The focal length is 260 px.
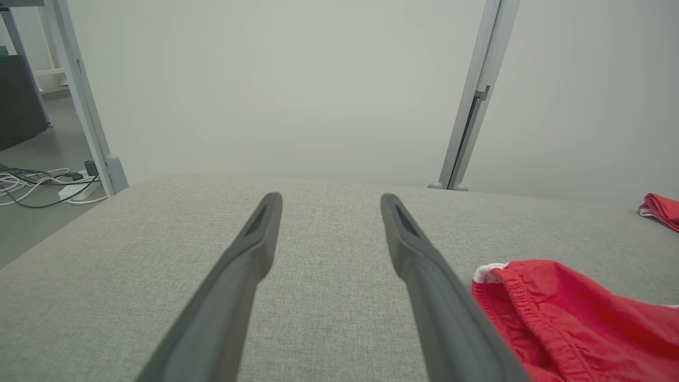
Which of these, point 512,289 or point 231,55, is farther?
point 231,55

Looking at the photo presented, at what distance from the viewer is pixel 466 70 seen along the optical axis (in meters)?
0.606

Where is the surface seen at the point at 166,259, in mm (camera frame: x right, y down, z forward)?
(-173, 78, 258)

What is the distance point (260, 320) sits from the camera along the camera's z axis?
0.672 feet

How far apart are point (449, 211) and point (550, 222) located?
0.456 feet

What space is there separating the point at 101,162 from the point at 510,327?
3.803 ft

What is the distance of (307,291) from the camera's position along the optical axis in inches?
9.09

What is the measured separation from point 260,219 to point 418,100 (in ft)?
2.095

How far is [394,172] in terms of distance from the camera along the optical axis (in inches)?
29.15

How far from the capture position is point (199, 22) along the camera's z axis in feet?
1.991

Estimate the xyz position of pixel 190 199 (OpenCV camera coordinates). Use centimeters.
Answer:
(-21.3, 2.5, 37.2)

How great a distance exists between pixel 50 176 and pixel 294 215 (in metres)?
1.515

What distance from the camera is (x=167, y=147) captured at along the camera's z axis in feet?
2.534

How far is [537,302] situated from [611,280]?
137 millimetres

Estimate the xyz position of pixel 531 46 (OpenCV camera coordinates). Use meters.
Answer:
(0.432, -0.305, 0.569)

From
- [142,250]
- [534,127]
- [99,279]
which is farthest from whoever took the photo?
[534,127]

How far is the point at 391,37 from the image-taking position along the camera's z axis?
0.588 metres

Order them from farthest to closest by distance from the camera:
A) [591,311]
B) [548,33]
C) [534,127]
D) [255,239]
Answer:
[534,127], [548,33], [591,311], [255,239]

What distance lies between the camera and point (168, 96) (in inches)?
27.48

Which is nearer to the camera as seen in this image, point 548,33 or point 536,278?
point 536,278

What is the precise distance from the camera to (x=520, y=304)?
19.8 centimetres

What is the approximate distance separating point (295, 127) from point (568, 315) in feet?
2.114

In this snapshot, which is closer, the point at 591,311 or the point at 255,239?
the point at 255,239
